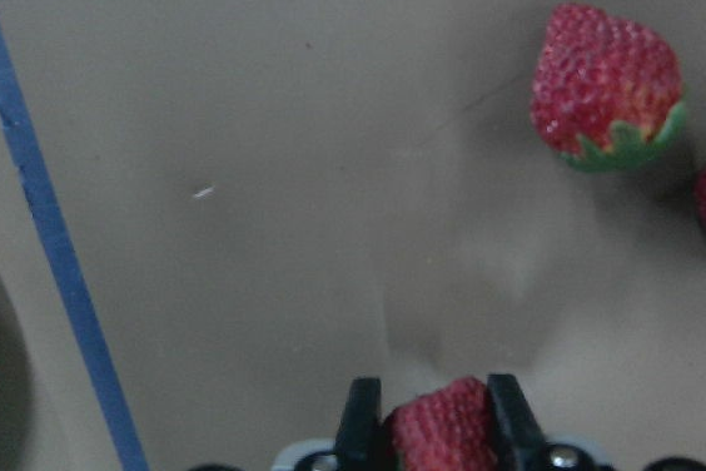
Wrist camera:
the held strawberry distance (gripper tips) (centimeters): 2.9
